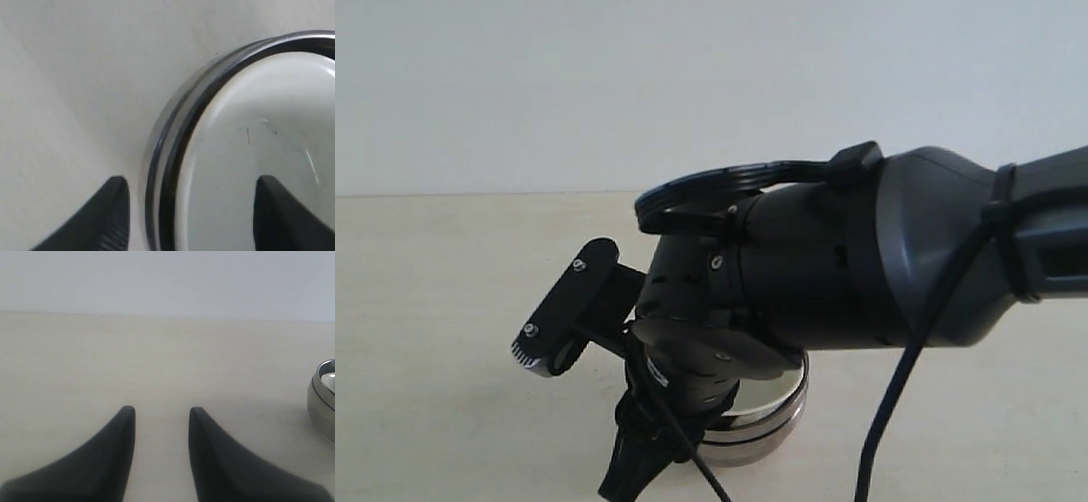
- Next: the point at (165, 108) or the point at (325, 43), which is closer to the camera?
(A) the point at (165, 108)
(B) the point at (325, 43)
- B
- How far into the scene is the point at (130, 178), counting from the camera?
(A) 0.321m
(B) 0.094m
(C) 0.213m
(D) 0.141m
- C
- Report the point-to-point distance between the white bowl at (299, 163) and the point at (105, 165).
(A) 0.105m
(B) 0.197m
- A
